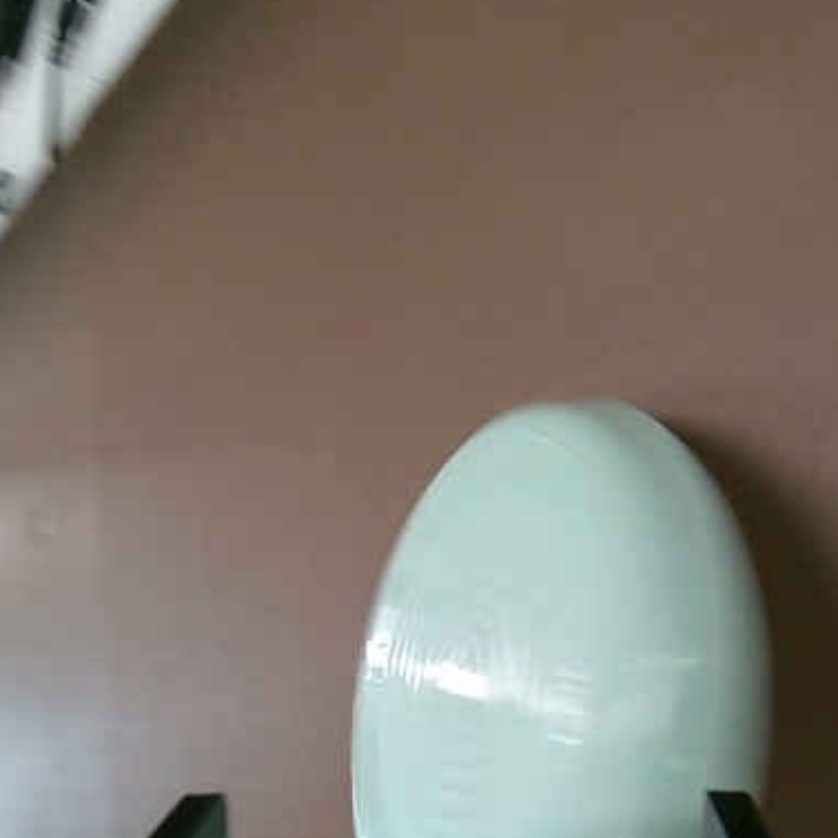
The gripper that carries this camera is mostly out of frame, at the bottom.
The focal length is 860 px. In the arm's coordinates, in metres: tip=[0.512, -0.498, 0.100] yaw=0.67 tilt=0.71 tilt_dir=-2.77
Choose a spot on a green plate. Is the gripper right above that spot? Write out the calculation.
Green plate: at (557, 703)
Spot straight below the gripper: (653, 754)
Gap right in the picture ~ -0.033 m
Gap up in the picture ~ 0.010 m
Picture right, in the arm's axes = (cos(yaw), sin(yaw)) = (cos(0.67), sin(0.67)) = (0.784, 0.621)
Picture up, in the arm's axes = (-sin(yaw), cos(yaw)) = (-0.621, 0.784)
Move = gap right * picture right + gap up * picture up = -0.033 * (0.784, 0.621) + 0.010 * (-0.621, 0.784) = (-0.032, -0.013) m
Target = tip + move = (0.512, -0.498) + (-0.032, -0.013) = (0.480, -0.511) m
Distance to move = sqrt((-0.032)**2 + (-0.013)**2) = 0.035 m
Lined up (within 0.02 m)? 0.035 >= 0.02, so no
